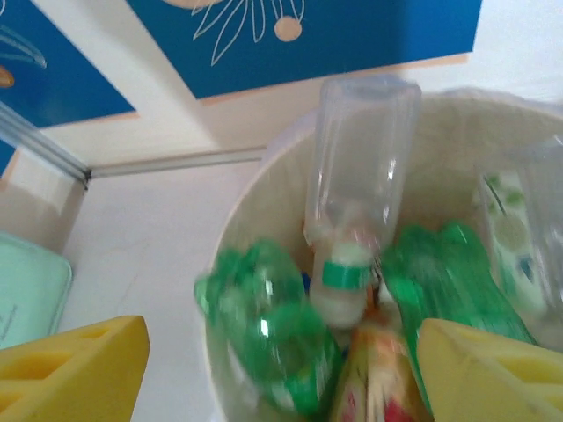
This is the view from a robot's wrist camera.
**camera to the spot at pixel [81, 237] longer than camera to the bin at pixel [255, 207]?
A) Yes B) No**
A) Yes

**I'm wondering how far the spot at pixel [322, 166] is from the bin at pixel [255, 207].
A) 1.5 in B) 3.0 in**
B) 3.0 in

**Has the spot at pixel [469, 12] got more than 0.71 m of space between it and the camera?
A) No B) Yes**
A) No

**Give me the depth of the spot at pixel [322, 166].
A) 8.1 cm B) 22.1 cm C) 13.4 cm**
B) 22.1 cm

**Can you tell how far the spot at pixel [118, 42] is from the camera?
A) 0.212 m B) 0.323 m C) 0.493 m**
C) 0.493 m

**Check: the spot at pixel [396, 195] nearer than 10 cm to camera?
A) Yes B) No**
B) No

